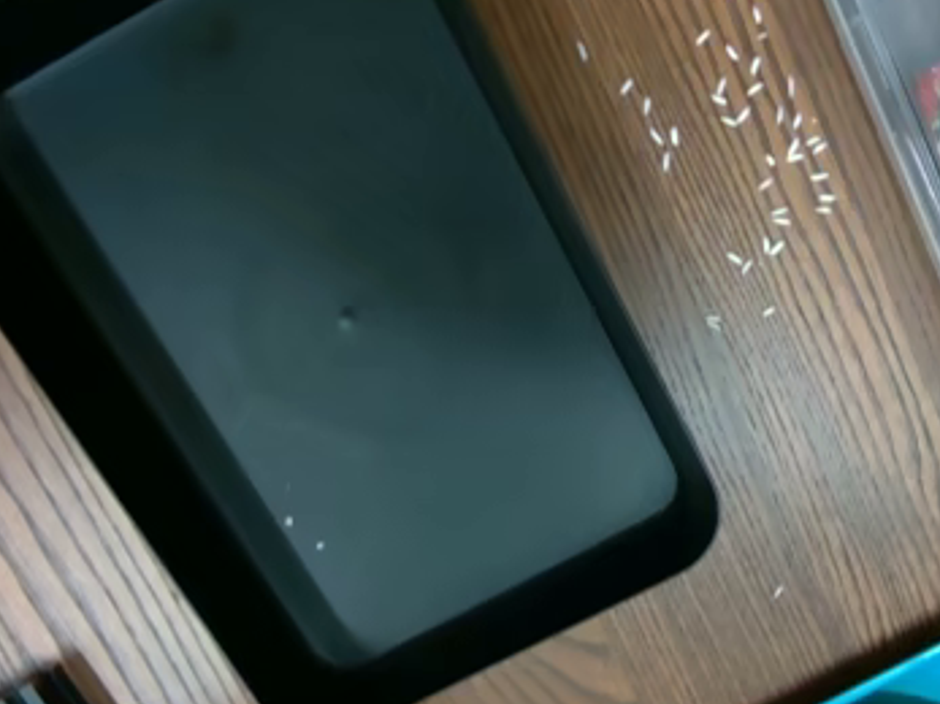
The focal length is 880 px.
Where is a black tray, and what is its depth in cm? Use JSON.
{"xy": [383, 434], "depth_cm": 34.0}
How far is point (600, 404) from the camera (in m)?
0.342
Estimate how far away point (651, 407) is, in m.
0.343
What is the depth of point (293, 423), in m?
0.337
